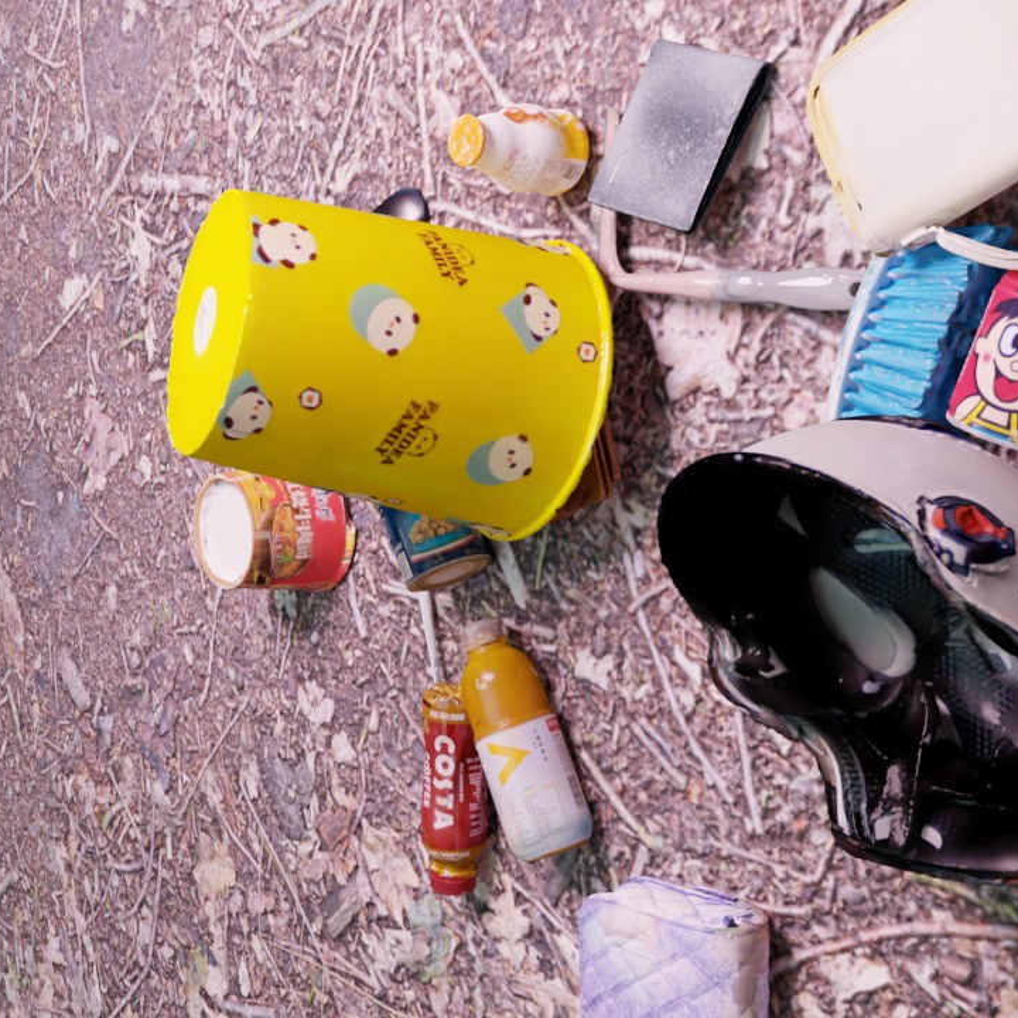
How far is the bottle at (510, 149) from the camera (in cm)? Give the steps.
Endpoints: (448, 141), (589, 155)
True size ≈ 10.3 cm
Size in pixels = √((589 − 448)² + (155 − 141)²) = 142 px
Focal length ≈ 1300 px
Distance = focal length × true size / size in pixels = 1300 × 10.3 / 142 = 94.3 cm
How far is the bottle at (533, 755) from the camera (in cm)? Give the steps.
Endpoints: (478, 620), (555, 854)
True size ≈ 19.4 cm
Size in pixels = √((555 − 478)² + (854 − 620)²) = 246 px
Distance = focal length × true size / size in pixels = 1300 × 19.4 / 246 = 102.5 cm
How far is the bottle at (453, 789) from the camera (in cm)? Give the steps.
Endpoints: (454, 686), (451, 896)
True size ≈ 17.7 cm
Size in pixels = √((454 − 451)² + (896 − 686)²) = 210 px
Distance = focal length × true size / size in pixels = 1300 × 17.7 / 210 = 109.6 cm
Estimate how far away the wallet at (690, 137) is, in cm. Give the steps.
Endpoints: (716, 51), (641, 219)
True size ≈ 12.4 cm
Size in pixels = √((716 − 641)² + (219 − 51)²) = 184 px
Distance = focal length × true size / size in pixels = 1300 × 12.4 / 184 = 87.6 cm
